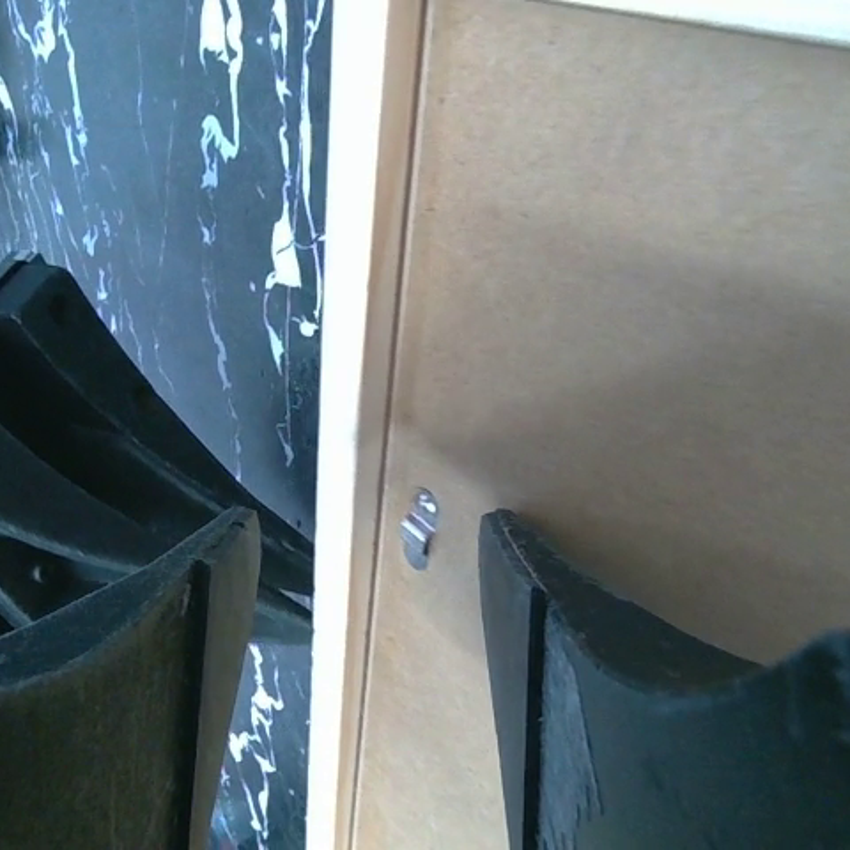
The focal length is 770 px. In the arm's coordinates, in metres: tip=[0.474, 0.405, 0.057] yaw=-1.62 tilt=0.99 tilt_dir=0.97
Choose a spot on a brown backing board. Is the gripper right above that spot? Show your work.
Brown backing board: pixel (776, 346)
Going straight down, the gripper lands at: (442, 492)
Error right in the image ≈ 0.062 m
Error up in the image ≈ 0.047 m
Image right, in the arm's axes = (cos(yaw), sin(yaw)) = (cos(-1.62), sin(-1.62)) = (-0.049, -0.999)
Image up, in the arm's axes = (-sin(yaw), cos(yaw)) = (0.999, -0.049)
Move = error right × image right + error up × image up = 0.062 × (-0.049, -0.999) + 0.047 × (0.999, -0.049) = (0.044, -0.064) m
Goal = tip + move = (0.474, 0.405) + (0.044, -0.064) = (0.518, 0.341) m
Length of the move = √(0.044² + (-0.064)²) = 0.078 m
Lined up (within 0.02 m)? 0.078 ≥ 0.02, so no
